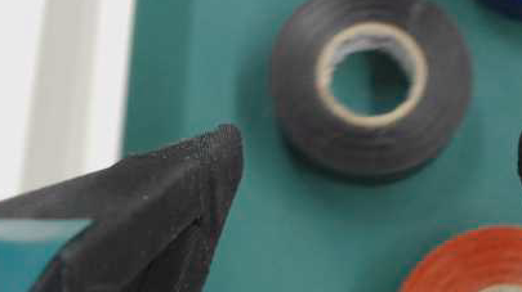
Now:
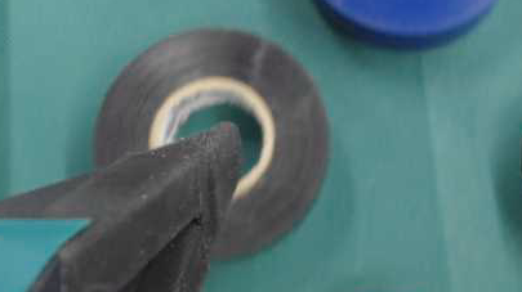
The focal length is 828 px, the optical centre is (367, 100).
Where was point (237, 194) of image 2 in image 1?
[387, 124]
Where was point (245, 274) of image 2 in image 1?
[383, 197]
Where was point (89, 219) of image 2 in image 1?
on the gripper
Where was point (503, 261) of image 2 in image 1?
out of view
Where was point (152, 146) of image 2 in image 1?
[319, 73]
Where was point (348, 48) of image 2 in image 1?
[488, 16]
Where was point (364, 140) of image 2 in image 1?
[495, 96]
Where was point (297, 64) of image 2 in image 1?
[449, 19]
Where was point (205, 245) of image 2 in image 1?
on the gripper
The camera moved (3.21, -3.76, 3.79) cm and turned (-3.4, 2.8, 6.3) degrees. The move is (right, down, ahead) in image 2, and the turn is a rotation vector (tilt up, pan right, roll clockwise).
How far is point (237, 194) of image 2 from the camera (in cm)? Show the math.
In image 1: (387, 124)
Lens distortion: small
With the camera's turn undone = (387, 124) rotated by (3.4, -2.8, -6.3) degrees = (346, 75)
Shift in y = 75 - 194 = -119 px
Pixels from centre = 75 - 100 = -25 px
Depth = (focal length * move down - pixels from centre * move ahead) / shift = (828 * (-3.76) - (-25) * 3.79) / (-119) = (-3113.28 - (-94.75)) / (-119) = -3018.53 / (-119) = 25.4 cm
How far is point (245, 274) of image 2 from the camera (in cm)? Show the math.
In image 1: (383, 197)
Lens distortion: small
With the camera's turn undone = (383, 197) rotated by (3.4, -2.8, -6.3) degrees = (350, 147)
Shift in y = 147 - 274 = -127 px
Pixels from centre = 147 - 100 = 47 px
Depth = (focal length * move down - pixels from centre * move ahead) / shift = (828 * (-3.76) - 47 * 3.79) / (-127) = (-3113.28 - 178.13) / (-127) = -3291.41 / (-127) = 25.9 cm
